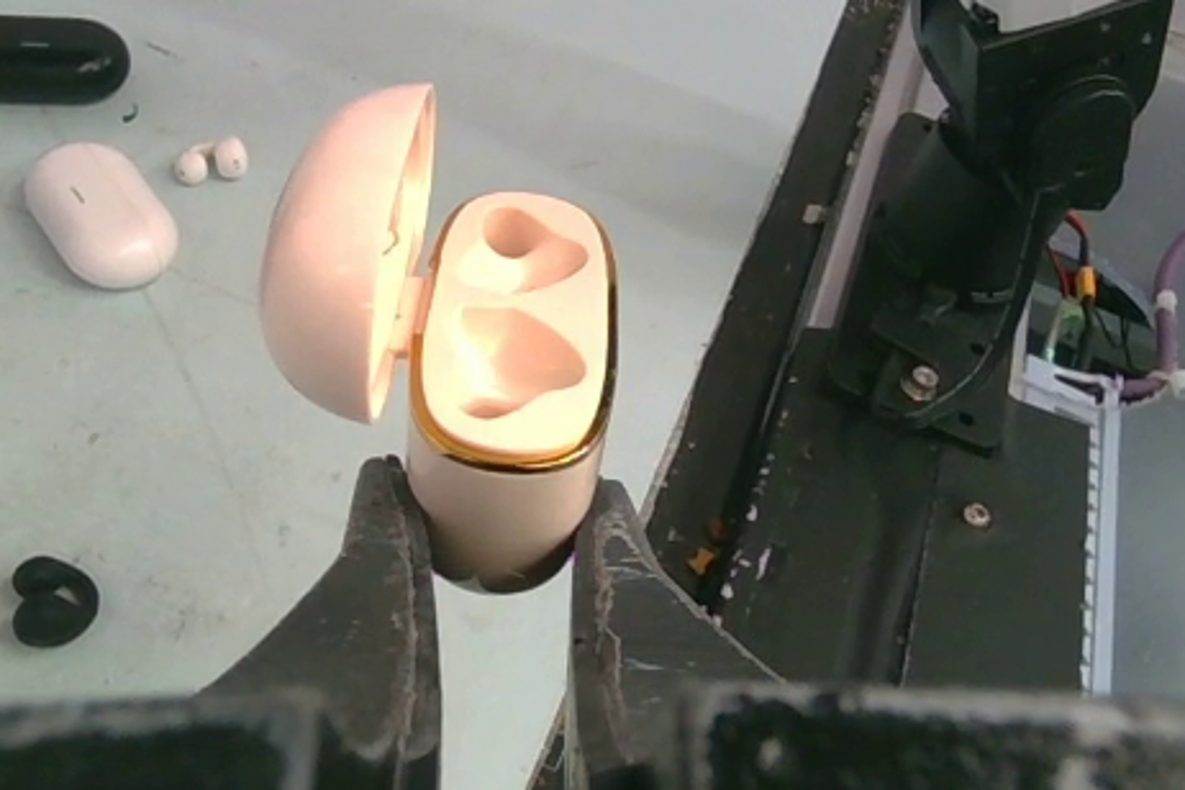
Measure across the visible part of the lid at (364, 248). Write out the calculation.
True size ≈ 1.6 cm
Edges: (271, 236), (416, 256)
Size in pixels = √((416 - 271)² + (256 - 236)²) = 146 px
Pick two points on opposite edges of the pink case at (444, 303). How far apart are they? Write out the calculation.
True size ≈ 4.8 cm
Edges: (312, 144), (594, 483)
Size in pixels = √((594 - 312)² + (483 - 144)²) = 441 px
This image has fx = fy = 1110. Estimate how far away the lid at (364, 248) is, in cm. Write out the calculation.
Distance from the camera = focal length × true size / size in pixels = 1110 × 1.6 / 146 = 12.2 cm
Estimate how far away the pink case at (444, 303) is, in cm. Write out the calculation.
Distance from the camera = focal length × true size / size in pixels = 1110 × 4.8 / 441 = 12.1 cm
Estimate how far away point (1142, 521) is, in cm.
40.6
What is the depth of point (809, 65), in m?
0.575
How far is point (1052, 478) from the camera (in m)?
0.407
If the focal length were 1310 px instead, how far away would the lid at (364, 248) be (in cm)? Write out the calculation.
Distance from the camera = focal length × true size / size in pixels = 1310 × 1.6 / 146 = 14.4 cm
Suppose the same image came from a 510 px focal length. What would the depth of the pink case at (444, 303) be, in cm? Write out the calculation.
Distance from the camera = focal length × true size / size in pixels = 510 × 4.8 / 441 = 5.6 cm
